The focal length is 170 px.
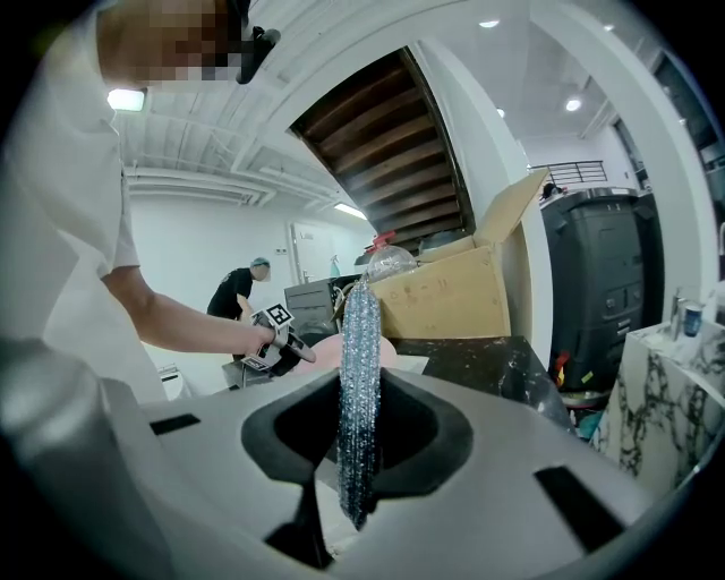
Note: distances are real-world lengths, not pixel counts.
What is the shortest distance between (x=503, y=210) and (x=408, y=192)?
1.69m

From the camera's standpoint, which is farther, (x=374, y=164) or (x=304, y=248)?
(x=304, y=248)

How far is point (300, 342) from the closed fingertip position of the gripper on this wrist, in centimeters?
36.8

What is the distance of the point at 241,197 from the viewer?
1.99 m

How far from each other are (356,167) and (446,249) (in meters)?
1.51

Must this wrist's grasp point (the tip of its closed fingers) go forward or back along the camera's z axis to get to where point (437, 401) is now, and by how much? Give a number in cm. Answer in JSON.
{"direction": "back", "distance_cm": 4.5}

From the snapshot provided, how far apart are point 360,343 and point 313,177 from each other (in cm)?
285.6

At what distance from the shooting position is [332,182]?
99.86 inches

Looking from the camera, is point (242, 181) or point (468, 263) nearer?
point (468, 263)

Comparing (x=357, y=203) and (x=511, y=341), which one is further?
(x=357, y=203)

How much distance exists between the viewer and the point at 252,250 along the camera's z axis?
2.22m

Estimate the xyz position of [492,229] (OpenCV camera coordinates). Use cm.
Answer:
(46.0, -20.5, 50.9)

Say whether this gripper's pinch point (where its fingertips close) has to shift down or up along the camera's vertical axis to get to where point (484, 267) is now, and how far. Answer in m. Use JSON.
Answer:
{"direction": "up", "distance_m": 0.107}

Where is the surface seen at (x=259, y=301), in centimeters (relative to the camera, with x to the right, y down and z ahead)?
(-148.7, 21.9, 224.6)

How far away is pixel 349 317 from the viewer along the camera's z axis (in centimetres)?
10.2

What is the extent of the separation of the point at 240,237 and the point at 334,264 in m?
1.73

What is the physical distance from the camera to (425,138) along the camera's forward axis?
1329 millimetres

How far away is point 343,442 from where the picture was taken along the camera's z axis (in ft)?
0.24

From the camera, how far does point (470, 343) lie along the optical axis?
469mm

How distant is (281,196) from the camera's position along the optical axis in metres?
2.55

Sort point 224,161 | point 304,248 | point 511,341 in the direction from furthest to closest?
point 304,248, point 224,161, point 511,341

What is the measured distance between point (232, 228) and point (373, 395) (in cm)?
278.4

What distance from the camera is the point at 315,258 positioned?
10.324 feet

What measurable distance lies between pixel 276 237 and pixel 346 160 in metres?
1.63

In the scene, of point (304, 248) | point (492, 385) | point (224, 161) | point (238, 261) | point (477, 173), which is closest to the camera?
point (492, 385)

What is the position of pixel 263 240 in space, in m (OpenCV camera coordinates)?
(-1.532, -0.708, 2.368)

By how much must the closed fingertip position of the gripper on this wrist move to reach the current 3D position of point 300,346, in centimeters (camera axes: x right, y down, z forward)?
(-15.6, 10.2, 31.3)
